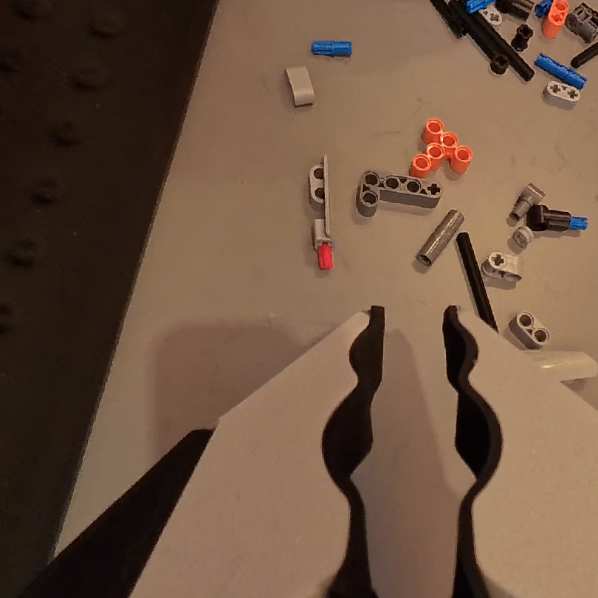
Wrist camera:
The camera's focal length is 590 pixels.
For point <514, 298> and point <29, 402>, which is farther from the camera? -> Point <514, 298> sits farther back.
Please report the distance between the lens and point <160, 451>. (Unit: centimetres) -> It's 20.0 centimeters away.
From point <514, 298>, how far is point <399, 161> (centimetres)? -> About 7.2 centimeters.
